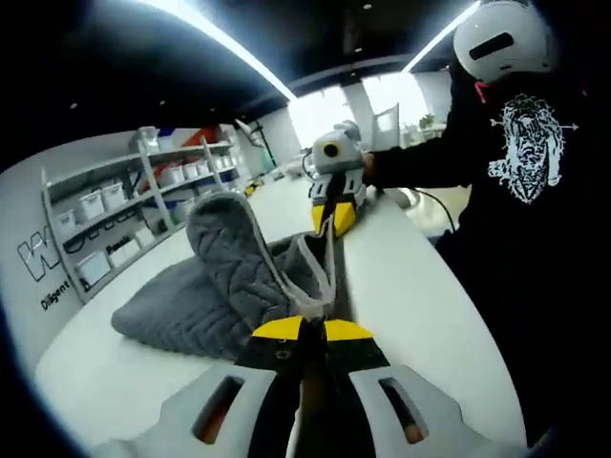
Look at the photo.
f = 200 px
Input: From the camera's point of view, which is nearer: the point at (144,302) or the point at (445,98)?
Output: Pretty sure it's the point at (144,302).
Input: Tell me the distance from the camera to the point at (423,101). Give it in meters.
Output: Roughly 4.73 meters from the viewpoint.
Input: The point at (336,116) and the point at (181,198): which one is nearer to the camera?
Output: The point at (181,198), by the look of it.
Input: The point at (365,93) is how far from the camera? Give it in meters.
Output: It's about 5.05 meters away.
